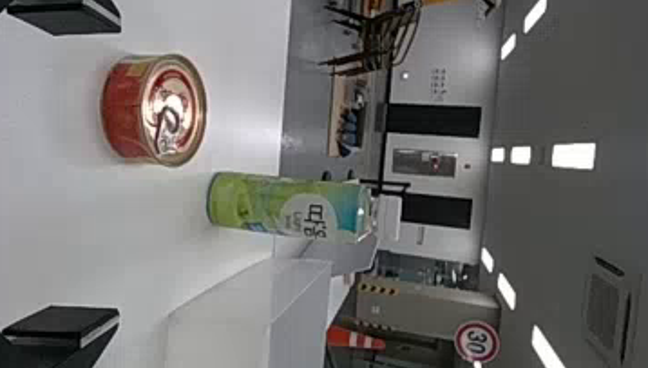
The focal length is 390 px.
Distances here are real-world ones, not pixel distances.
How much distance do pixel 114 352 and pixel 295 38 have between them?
3.204m

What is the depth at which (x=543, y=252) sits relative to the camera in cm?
501.4

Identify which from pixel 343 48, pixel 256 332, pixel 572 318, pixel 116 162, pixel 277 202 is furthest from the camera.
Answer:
pixel 343 48

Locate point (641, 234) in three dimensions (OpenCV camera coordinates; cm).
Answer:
(245.0, 39.0, 313.0)

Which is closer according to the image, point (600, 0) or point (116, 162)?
point (116, 162)

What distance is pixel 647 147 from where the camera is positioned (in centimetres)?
317.3

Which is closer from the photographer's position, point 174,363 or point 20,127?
point 20,127

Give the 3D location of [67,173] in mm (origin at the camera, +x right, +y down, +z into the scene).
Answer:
(-147, -6, 217)

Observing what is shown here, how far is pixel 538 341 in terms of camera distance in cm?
485.8

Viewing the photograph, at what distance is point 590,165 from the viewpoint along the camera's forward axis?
4023 mm

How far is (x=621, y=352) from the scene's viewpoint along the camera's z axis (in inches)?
126.08

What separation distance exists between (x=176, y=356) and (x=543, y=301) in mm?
5473

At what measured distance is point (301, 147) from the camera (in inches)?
141.83

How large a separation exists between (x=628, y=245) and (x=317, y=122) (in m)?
2.877

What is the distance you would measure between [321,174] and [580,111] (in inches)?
115.47

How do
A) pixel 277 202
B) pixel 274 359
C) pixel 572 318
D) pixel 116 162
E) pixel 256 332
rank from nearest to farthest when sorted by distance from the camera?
pixel 116 162 < pixel 256 332 < pixel 277 202 < pixel 274 359 < pixel 572 318

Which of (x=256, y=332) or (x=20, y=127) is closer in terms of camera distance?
(x=20, y=127)

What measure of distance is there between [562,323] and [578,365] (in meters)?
0.505

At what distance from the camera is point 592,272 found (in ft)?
12.366

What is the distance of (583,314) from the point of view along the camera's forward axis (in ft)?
12.536

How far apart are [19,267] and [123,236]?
75 mm

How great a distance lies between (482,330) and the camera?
14.218 feet

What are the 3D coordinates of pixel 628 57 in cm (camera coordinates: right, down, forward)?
(271.5, -113.5, 355.1)
